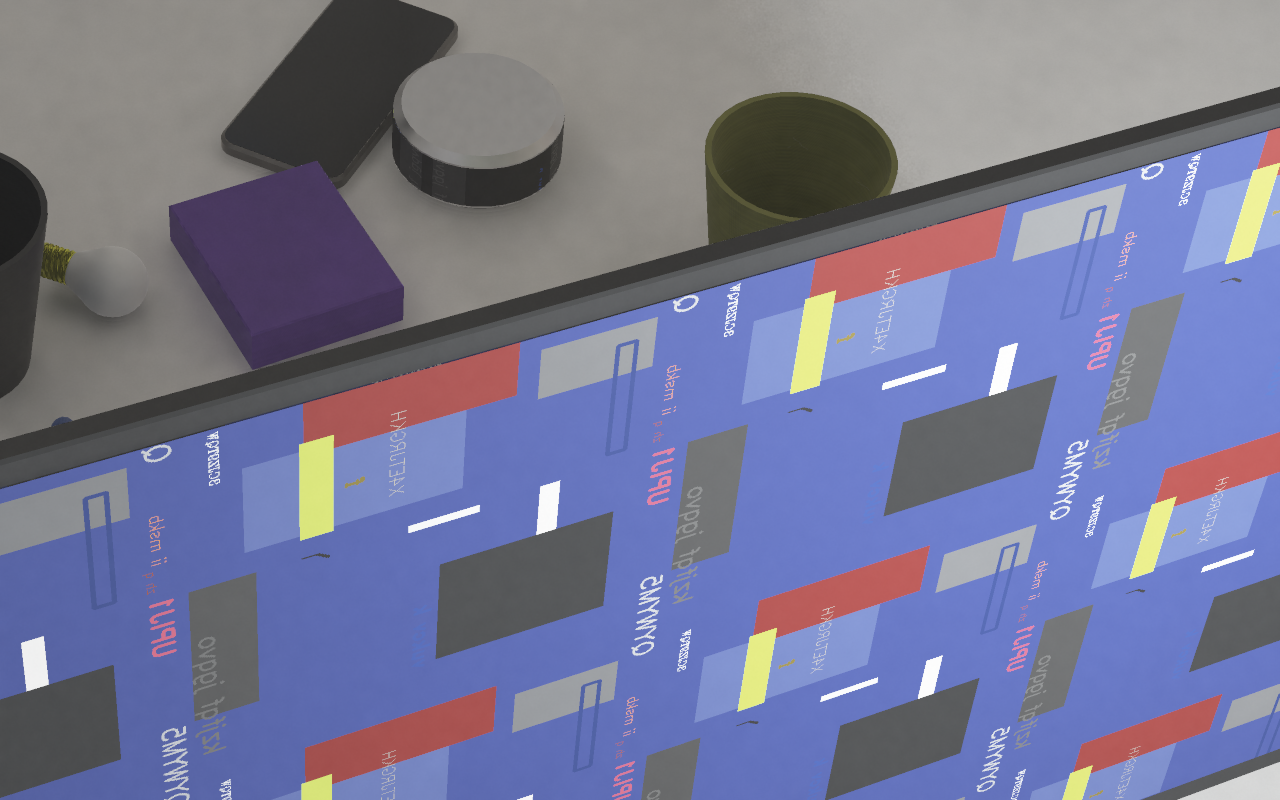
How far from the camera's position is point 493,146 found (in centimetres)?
147.8

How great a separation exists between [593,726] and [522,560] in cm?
9.9

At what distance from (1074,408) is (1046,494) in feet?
0.131

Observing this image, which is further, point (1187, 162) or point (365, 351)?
point (1187, 162)

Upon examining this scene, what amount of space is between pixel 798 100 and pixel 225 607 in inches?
25.25

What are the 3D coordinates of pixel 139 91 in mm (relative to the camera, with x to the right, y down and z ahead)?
(-254, -157, 1537)

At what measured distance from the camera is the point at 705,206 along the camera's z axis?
1.511 meters

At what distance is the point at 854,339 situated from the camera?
2.858ft

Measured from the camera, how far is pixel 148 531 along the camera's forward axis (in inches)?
31.25

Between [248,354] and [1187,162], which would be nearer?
[1187,162]

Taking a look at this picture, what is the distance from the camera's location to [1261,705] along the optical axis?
1149mm

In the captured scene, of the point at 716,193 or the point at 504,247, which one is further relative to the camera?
the point at 504,247

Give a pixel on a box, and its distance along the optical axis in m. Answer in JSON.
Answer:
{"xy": [286, 264], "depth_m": 1.427}

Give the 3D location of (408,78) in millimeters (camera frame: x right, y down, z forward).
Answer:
(-115, -160, 1509)

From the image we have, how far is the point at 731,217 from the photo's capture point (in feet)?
4.494

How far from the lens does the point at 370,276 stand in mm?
1425

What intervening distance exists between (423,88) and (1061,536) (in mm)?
596

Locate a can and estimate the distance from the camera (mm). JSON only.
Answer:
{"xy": [477, 130], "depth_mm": 1485}

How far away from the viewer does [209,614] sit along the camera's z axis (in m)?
0.829
